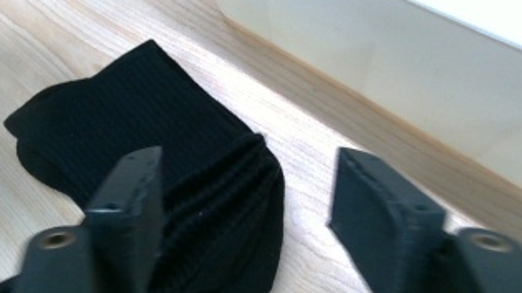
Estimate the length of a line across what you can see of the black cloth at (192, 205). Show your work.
Physical span ≈ 14.9 cm
Edges: (77, 81), (269, 288)
Span in the image = √((269 − 77)² + (288 − 81)²) = 282 px
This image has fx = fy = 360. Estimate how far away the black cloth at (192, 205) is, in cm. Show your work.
Depth = focal length × physical span / span in the image = 360 × 14.9 / 282 = 19.0 cm
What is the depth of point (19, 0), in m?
0.267
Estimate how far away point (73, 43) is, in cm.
23.9
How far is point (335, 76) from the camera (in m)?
0.182
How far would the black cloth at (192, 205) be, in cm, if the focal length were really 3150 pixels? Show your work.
Depth = focal length × physical span / span in the image = 3150 × 14.9 / 282 = 166.4 cm
